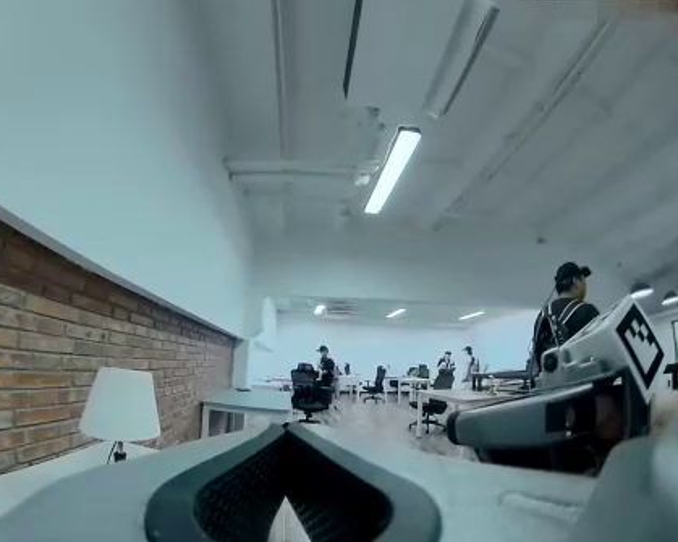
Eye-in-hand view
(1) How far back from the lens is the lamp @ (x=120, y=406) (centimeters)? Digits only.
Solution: 37.1
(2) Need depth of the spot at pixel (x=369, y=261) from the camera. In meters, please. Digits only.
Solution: 3.747
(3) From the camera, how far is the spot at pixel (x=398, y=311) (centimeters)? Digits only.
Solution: 541.4
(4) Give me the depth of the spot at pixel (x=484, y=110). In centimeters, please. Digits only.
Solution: 213.2
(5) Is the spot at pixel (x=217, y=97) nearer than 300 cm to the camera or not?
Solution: Yes.
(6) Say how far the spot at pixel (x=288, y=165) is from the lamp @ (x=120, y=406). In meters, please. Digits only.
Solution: 2.067
